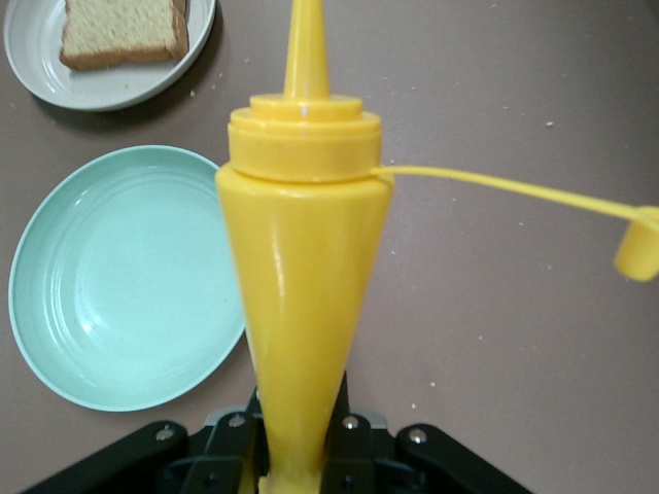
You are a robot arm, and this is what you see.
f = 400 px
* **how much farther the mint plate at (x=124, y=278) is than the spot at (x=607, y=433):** 0.058 m
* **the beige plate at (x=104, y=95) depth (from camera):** 0.354 m
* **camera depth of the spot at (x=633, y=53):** 0.315 m
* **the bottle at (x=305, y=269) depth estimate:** 0.092 m
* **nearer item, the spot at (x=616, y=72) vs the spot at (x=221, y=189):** the spot at (x=221, y=189)
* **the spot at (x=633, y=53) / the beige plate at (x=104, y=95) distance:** 0.447 m
